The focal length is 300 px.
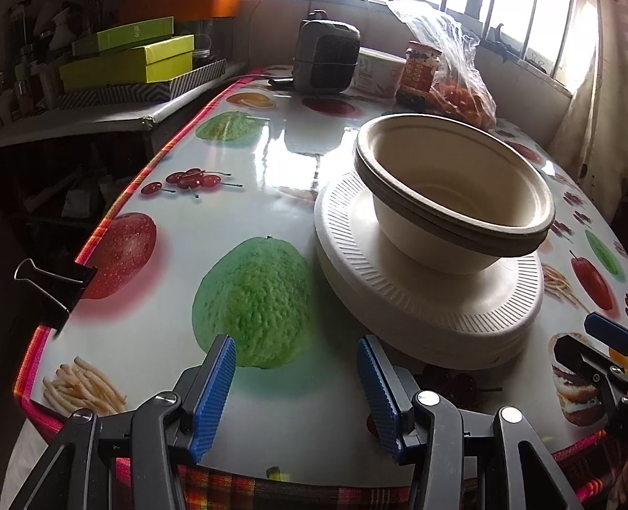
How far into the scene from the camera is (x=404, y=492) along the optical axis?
9.9cm

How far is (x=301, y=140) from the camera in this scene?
0.307m

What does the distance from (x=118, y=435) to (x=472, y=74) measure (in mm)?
741

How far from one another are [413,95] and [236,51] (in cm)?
50.4

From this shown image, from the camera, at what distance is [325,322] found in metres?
0.158

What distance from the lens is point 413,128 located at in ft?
0.642

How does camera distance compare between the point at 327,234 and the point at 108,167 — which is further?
the point at 108,167

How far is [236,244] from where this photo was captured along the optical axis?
0.189m

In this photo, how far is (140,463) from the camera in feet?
0.150

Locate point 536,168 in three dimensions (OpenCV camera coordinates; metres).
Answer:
(0.444, -0.175, 0.443)

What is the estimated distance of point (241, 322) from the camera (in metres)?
0.151

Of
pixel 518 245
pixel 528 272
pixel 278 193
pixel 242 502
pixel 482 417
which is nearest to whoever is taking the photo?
pixel 482 417

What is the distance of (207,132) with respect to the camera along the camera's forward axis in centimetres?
29.8

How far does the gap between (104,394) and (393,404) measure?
133mm

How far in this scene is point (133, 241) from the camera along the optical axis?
178 millimetres

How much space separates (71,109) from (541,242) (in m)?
0.738

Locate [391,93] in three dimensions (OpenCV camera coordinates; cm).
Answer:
(15.9, -32.6, 51.7)

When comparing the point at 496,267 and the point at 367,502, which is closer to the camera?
the point at 367,502

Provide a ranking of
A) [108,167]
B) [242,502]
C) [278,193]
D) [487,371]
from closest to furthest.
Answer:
[242,502] < [487,371] < [278,193] < [108,167]

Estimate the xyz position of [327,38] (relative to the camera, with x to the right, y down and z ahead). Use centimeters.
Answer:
(2.8, -33.6, 36.7)

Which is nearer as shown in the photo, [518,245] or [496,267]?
[518,245]

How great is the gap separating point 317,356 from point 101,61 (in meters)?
0.580

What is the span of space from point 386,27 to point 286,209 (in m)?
0.715
